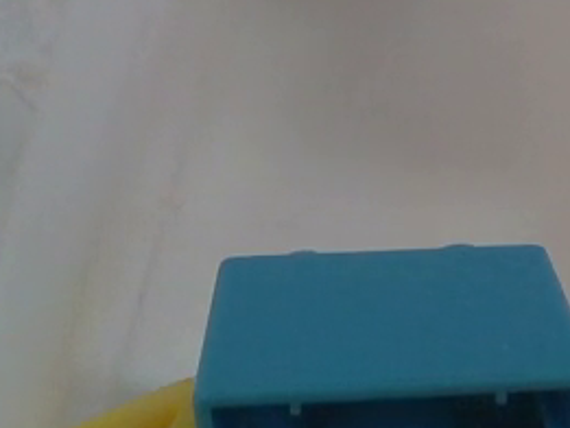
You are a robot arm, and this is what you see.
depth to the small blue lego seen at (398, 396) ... 69 mm
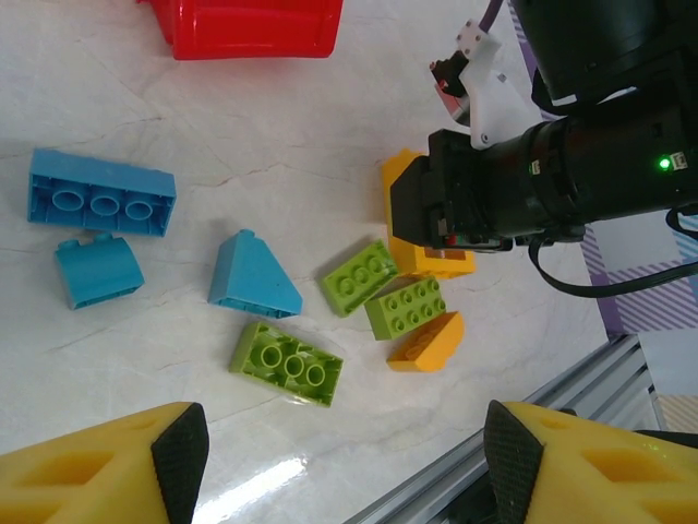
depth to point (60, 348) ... 211 mm
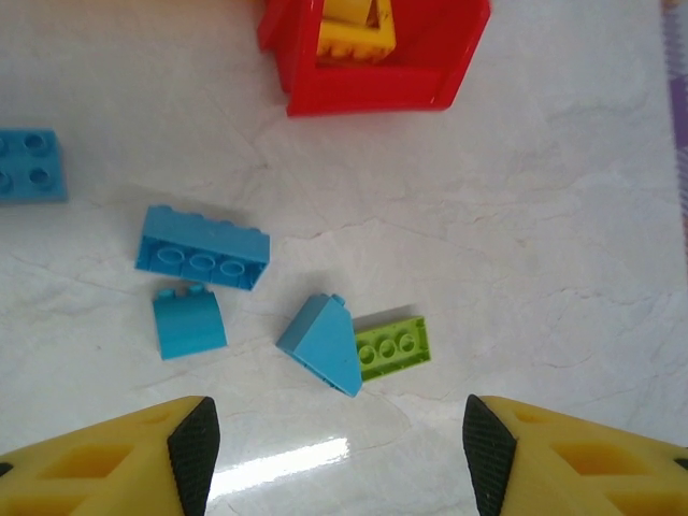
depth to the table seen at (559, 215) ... 379 mm
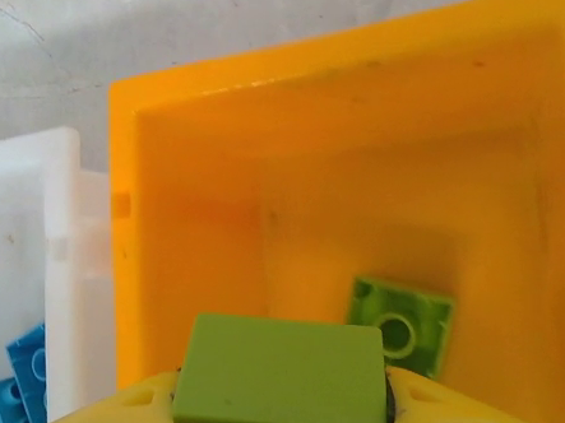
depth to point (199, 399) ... 68 mm
